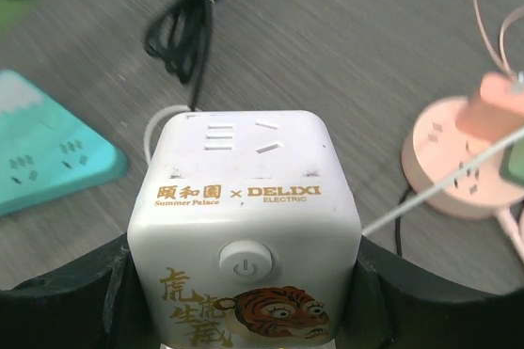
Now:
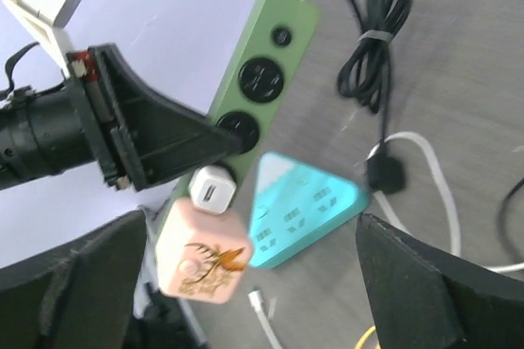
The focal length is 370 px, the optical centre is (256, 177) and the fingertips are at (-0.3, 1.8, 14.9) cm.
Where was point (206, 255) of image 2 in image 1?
out of view
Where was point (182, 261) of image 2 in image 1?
out of view
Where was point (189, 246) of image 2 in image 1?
out of view
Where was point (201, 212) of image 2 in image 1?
out of view
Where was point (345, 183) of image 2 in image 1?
[104, 143]
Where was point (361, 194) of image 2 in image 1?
[120, 160]
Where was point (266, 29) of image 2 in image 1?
out of view
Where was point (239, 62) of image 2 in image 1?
out of view
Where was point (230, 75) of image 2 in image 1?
out of view
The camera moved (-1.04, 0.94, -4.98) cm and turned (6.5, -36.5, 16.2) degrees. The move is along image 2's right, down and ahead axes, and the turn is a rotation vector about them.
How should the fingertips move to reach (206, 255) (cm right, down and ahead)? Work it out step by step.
In image 1: out of view, so can't triangulate
Depth by eye ≈ 25.8 cm
Right of the camera = (x − centre x) × depth ÷ focal length = (206 − 256) × 25.8 ÷ 370 = -3.5 cm
Down from the camera = (y − centre y) × depth ÷ focal length = (255 − 177) × 25.8 ÷ 370 = 5.4 cm
From the fingertips = (right, down, depth) − fingertips = (-3.5, 5.4, 25.8) − (-0.3, 1.8, 14.9) = (-3.2, 3.6, 10.9) cm
Between the fingers? no
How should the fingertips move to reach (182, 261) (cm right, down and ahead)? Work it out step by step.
In image 1: out of view, so can't triangulate
Depth by eye ≈ 25.5 cm
Right of the camera = (x − centre x) × depth ÷ focal length = (182 − 256) × 25.5 ÷ 370 = -5.1 cm
Down from the camera = (y − centre y) × depth ÷ focal length = (261 − 177) × 25.5 ÷ 370 = 5.8 cm
From the fingertips = (right, down, depth) − fingertips = (-5.1, 5.8, 25.5) − (-0.3, 1.8, 14.9) = (-4.8, 4.0, 10.6) cm
Between the fingers? no
